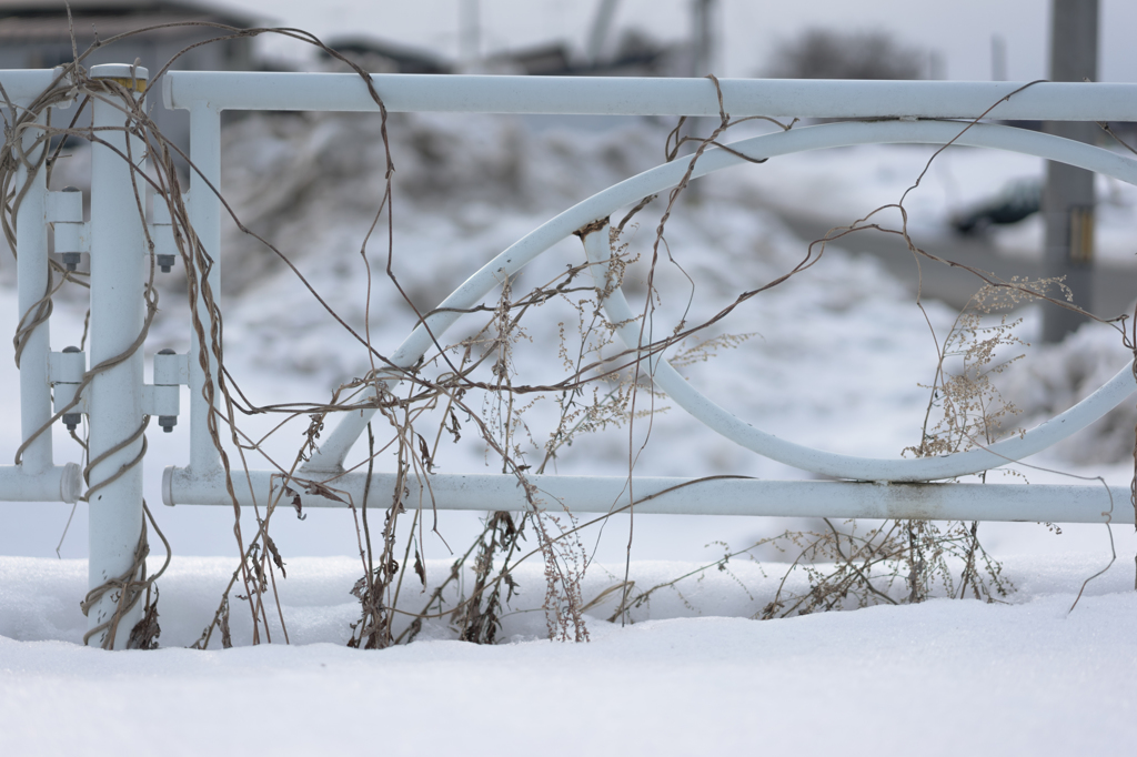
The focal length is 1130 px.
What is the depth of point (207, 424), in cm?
127.1
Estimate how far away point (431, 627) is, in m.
1.298
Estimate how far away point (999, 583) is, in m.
1.300
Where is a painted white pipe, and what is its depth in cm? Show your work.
Position in the image: (106, 345)
Endpoints: (114, 63), (114, 646)
Apparent size = 646 - 63 = 583 px
Actual size ≈ 64.8 cm
Depth = focal length × actual size / apparent size = 1130 × 64.8 / 583 = 125.6 cm
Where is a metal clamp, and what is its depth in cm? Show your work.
Position in the image: (68, 225)
Endpoints: (62, 190), (76, 269)
Apparent size = √((76 - 62)² + (269 - 190)²) = 80 px
Actual size ≈ 8.9 cm
Depth = focal length × actual size / apparent size = 1130 × 8.9 / 80 = 125.7 cm
